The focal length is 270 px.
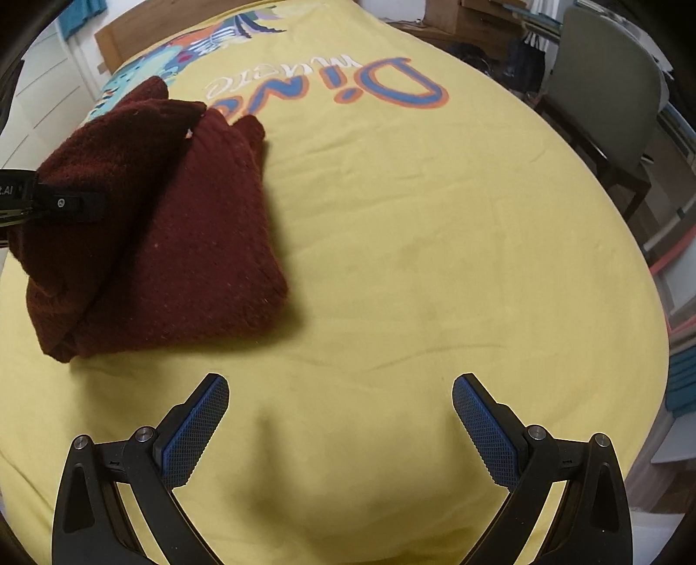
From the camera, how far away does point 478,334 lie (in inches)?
6.06

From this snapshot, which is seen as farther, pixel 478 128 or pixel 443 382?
pixel 478 128

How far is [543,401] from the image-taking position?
0.433 ft

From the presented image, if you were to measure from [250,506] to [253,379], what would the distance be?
0.08m

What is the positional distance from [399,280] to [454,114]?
0.24m

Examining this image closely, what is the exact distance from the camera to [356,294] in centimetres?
16.8

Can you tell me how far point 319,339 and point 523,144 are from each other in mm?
322

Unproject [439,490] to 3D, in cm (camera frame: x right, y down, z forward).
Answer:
(5.6, 11.2, 11.9)

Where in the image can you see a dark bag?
(527, 59)

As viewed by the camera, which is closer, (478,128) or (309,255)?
(309,255)

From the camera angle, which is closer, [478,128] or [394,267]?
[394,267]

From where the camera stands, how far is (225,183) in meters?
0.16

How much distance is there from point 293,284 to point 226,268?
0.04 metres

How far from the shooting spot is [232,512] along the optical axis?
0.12 metres

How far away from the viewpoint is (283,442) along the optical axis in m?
0.14

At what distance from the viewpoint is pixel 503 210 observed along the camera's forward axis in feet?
0.62

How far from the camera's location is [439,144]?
21.8cm

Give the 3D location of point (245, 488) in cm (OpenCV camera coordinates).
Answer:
(-5.8, 11.4, 12.3)
